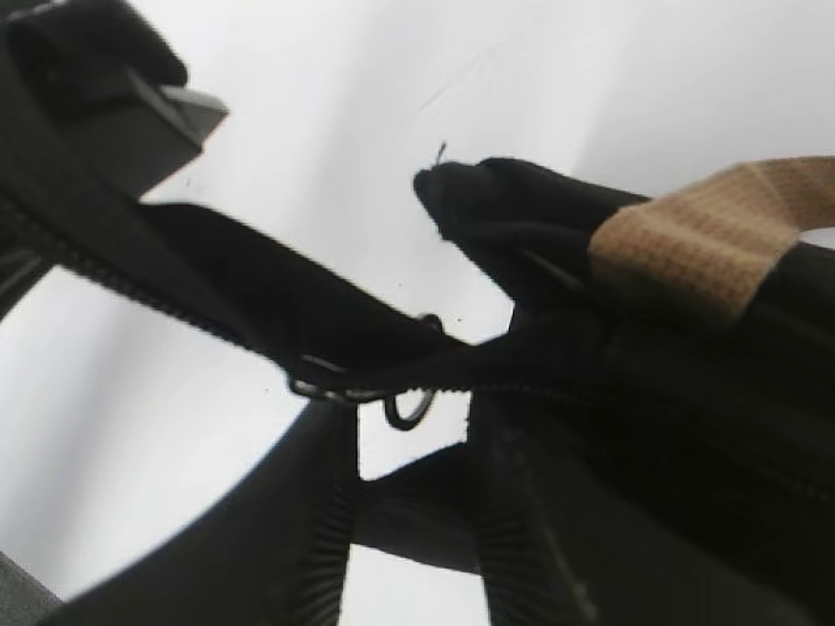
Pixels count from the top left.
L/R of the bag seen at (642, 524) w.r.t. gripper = right
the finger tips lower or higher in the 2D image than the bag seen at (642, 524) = higher
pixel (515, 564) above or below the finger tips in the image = below
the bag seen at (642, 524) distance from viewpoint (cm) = 7.2
